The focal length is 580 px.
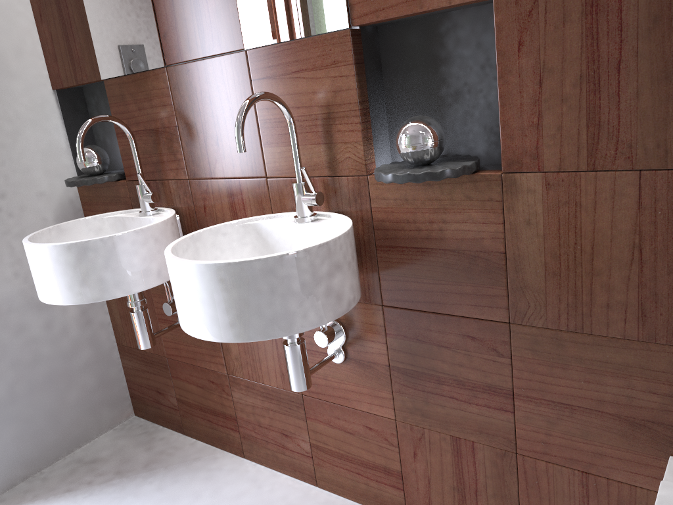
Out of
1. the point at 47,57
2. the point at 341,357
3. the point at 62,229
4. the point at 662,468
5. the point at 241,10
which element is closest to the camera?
the point at 662,468

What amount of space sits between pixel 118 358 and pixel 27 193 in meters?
0.71

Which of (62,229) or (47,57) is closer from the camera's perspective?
(62,229)

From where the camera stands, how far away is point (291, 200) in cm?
149

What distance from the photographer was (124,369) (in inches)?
89.8

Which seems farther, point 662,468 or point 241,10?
point 241,10

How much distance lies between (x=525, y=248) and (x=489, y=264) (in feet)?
0.28

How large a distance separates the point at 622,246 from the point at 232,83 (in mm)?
992

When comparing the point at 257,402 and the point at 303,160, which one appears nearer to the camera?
the point at 303,160

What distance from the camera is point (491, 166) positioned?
4.09 feet

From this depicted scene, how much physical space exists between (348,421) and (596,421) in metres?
0.66

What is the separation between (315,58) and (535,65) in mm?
498

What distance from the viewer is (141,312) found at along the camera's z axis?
1764 millimetres

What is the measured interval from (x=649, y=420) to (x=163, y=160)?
55.9 inches

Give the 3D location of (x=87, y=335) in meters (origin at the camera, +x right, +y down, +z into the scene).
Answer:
(-0.92, 0.31, 2.16)

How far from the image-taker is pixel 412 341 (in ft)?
4.56

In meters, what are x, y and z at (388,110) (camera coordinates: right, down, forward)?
(0.12, -0.34, 1.38)

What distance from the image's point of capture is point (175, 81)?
5.30ft

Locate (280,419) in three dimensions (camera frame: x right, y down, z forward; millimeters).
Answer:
(-170, 509, 1781)

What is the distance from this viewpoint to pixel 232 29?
1.44 metres

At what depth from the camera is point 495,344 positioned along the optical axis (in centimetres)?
126

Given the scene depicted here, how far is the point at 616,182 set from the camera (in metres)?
1.02

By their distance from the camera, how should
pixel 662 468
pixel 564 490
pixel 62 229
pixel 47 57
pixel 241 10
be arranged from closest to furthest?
pixel 662 468, pixel 564 490, pixel 241 10, pixel 62 229, pixel 47 57
